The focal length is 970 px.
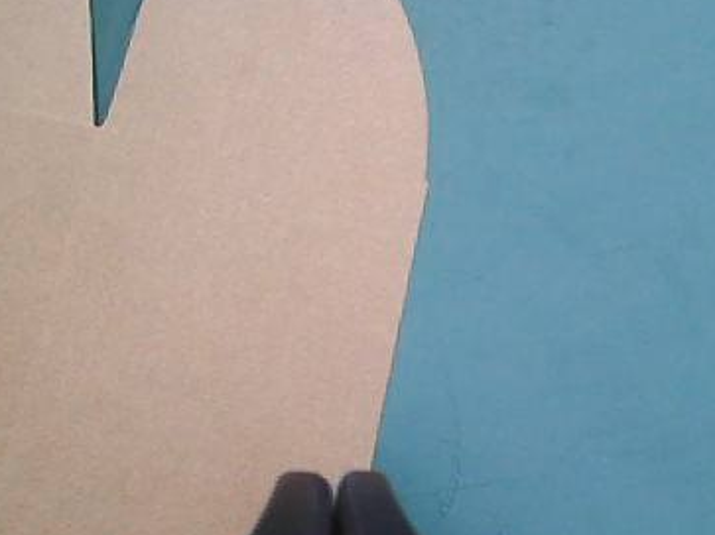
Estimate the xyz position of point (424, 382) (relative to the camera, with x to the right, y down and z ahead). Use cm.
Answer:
(1.9, 3.2, 27.2)

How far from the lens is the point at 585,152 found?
0.290 metres

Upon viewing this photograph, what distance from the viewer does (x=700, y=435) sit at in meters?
0.270

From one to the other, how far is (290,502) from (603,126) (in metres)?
0.211

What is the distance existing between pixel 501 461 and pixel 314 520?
0.563ft

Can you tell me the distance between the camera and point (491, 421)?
0.270 metres

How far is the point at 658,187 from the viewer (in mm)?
287

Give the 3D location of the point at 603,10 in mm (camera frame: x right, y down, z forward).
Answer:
(74, -78, 301)

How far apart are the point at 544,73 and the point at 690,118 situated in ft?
0.145

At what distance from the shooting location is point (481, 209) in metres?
0.285

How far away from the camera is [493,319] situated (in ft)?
0.908

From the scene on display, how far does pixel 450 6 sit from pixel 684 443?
0.145m

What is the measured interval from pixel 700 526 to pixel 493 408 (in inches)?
2.44

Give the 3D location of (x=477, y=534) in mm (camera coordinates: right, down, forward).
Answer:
(32, 72, 263)

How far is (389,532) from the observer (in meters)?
0.102

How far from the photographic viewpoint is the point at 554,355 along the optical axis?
10.82 inches

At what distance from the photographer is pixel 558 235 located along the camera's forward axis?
0.930 feet

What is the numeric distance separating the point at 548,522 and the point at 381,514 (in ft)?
0.561
